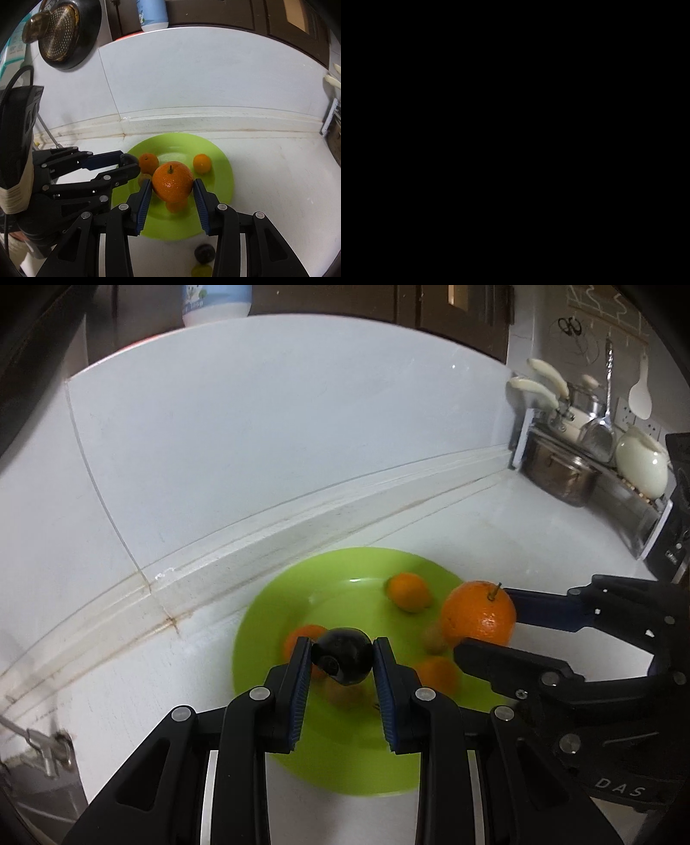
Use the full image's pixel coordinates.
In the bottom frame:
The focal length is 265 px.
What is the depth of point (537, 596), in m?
0.11
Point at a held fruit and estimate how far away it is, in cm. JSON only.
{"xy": [437, 673], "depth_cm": 15.9}
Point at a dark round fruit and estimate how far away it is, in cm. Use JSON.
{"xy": [342, 660], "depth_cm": 10.5}
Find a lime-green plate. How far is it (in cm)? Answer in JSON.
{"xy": [345, 771], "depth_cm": 12.9}
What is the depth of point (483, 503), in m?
0.37
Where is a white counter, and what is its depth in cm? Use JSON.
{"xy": [518, 526], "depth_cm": 33.2}
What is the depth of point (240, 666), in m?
0.17
